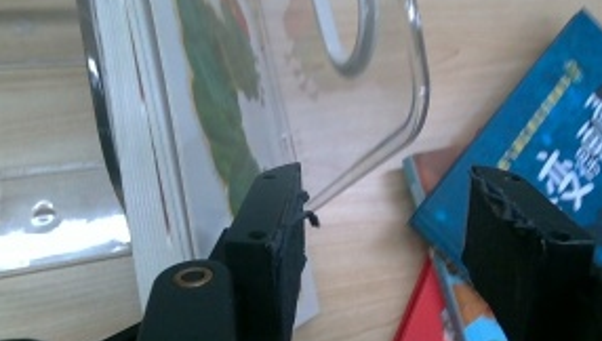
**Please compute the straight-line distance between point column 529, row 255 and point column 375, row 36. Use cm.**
About 8.6 cm apart.

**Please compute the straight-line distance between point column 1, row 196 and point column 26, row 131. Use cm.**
About 3.3 cm apart.

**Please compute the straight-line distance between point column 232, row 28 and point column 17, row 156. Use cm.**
About 11.9 cm apart.

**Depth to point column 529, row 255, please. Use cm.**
7.4 cm, roughly.

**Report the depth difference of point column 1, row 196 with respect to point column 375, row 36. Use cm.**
By about 8.1 cm.

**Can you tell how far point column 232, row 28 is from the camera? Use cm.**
Depth: 20.9 cm.

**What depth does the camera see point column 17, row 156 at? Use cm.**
About 22.6 cm.

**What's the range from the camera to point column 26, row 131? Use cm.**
Close to 23.1 cm.

